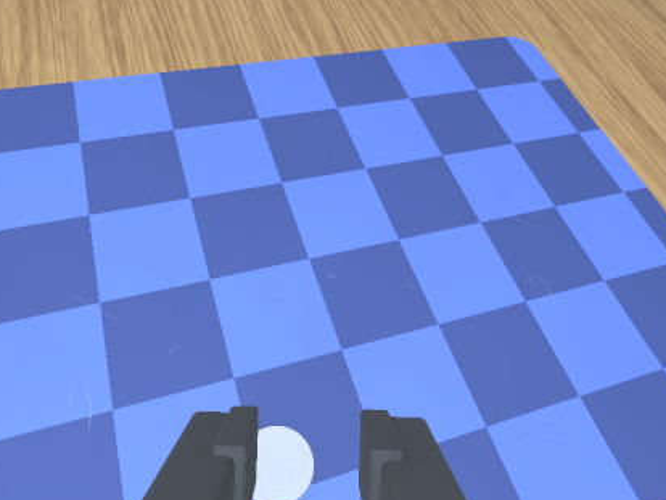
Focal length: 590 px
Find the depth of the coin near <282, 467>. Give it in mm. 180 millimeters
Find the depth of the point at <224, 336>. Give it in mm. 201 millimeters
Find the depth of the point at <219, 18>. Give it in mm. 292 millimeters
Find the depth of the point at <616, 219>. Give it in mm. 257 millimeters
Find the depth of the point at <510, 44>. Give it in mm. 316 millimeters
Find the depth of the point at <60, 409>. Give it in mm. 181 millimeters
